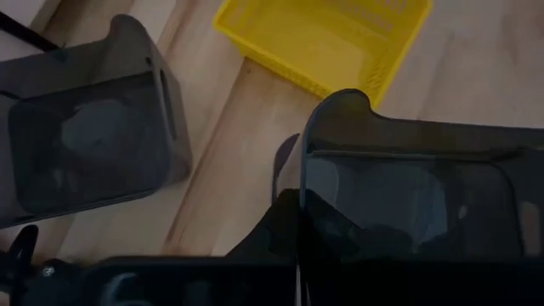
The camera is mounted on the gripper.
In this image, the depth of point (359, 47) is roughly 29.1 cm.
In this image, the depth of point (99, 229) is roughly 27.8 cm.
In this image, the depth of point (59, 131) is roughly 28.7 cm.
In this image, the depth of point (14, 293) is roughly 24.6 cm.
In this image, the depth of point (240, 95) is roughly 29.4 cm.
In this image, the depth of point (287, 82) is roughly 29.3 cm.
